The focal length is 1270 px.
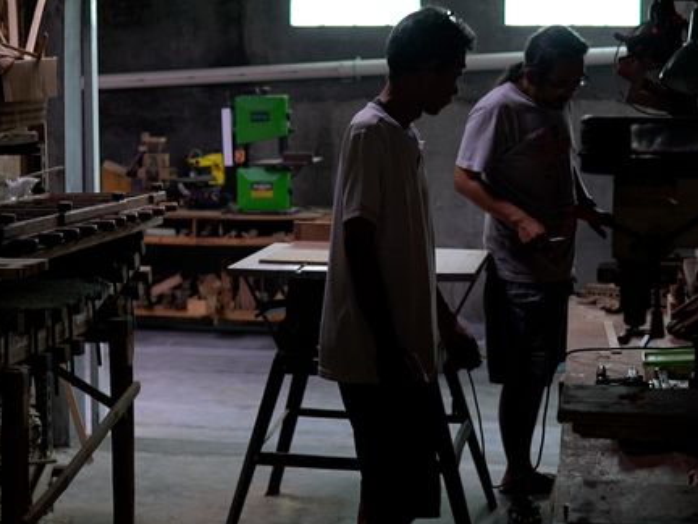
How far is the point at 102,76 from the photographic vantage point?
9402mm

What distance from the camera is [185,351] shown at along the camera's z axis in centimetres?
842

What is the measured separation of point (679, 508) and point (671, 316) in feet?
8.57

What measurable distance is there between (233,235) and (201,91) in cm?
128

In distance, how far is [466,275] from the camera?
443 centimetres

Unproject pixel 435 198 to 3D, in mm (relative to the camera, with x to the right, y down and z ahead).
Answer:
(627, -463, 9226)

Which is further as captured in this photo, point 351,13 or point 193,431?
point 351,13

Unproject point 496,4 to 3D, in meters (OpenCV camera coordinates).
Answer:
(1.04, -1.82, 8.94)

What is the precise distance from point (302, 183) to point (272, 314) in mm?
1015

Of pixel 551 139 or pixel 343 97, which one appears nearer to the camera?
pixel 551 139

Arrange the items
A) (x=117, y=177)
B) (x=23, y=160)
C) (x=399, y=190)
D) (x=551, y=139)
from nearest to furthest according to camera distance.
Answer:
(x=399, y=190)
(x=551, y=139)
(x=23, y=160)
(x=117, y=177)

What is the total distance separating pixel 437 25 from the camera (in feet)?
10.5

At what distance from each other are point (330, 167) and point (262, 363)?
74.9 inches

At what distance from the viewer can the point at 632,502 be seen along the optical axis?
2346mm

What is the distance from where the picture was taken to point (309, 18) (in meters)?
9.24

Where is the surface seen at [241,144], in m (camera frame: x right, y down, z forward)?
(-0.76, -0.83, 9.06)

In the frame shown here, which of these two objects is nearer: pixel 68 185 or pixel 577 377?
pixel 577 377

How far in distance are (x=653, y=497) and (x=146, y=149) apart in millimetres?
7169

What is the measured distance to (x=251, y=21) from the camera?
30.5 feet

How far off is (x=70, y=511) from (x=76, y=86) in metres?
1.95

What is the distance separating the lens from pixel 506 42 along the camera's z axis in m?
8.98

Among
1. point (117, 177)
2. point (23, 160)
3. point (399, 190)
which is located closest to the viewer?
point (399, 190)

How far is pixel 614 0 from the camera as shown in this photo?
883 cm
